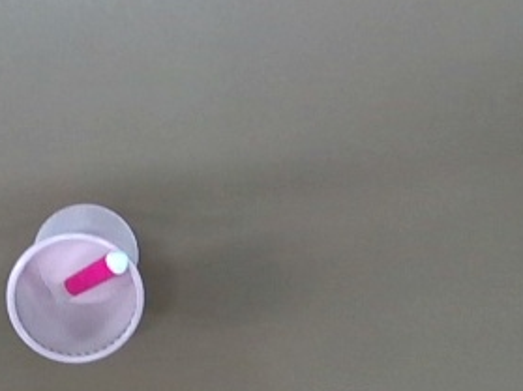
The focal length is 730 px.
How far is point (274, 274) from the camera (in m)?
0.581
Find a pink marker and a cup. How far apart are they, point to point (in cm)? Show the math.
Pink marker: at (115, 262), depth ≈ 46.8 cm
Cup: at (81, 328), depth ≈ 52.3 cm
Gap in the image plane ≈ 6.3 cm
Depth gap = 52.3 - 46.8 = 5.5 cm
Distance = sqrt(gap in the image plane^2 + depth gap^2) = sqrt(6.3^2 + 5.5^2) = 8.4 cm
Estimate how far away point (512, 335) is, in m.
0.598
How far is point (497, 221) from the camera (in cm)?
58.3
